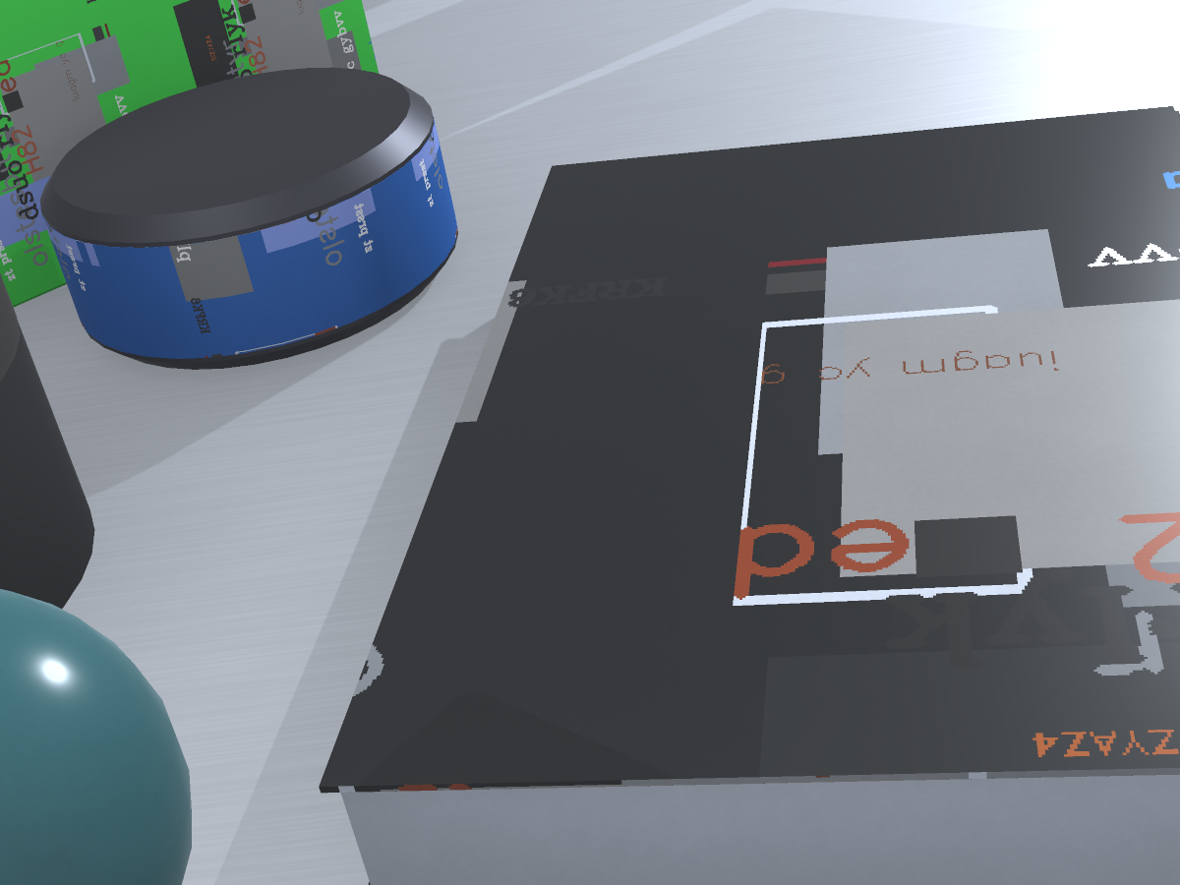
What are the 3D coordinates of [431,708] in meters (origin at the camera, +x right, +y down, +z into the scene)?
(-0.020, 0.033, 0.212)

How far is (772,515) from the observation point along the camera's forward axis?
9.25 inches

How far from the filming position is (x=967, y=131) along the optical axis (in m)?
0.334

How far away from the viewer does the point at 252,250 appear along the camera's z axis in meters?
0.331

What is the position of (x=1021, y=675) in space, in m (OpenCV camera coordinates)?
(0.051, 0.027, 0.200)

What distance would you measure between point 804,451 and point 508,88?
242 millimetres

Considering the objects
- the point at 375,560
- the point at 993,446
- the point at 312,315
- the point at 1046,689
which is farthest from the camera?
the point at 312,315

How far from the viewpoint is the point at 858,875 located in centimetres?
20.2

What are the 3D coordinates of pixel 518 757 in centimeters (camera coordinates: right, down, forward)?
(-0.8, 3.7, 20.2)

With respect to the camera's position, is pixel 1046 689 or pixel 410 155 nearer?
pixel 1046 689

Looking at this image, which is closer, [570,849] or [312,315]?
[570,849]

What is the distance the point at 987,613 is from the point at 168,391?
192mm

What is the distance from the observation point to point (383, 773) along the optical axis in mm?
203

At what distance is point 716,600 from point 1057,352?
75 mm

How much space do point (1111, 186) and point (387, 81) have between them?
6.26 inches

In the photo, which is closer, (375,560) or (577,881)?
(577,881)

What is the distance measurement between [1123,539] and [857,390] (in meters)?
0.053

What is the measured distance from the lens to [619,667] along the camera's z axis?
213 mm

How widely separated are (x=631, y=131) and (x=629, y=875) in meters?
0.251

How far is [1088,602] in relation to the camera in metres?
0.209

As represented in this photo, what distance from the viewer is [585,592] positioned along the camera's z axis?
227 millimetres

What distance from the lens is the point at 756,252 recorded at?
0.304m

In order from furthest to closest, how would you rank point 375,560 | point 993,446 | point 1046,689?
point 375,560 → point 993,446 → point 1046,689
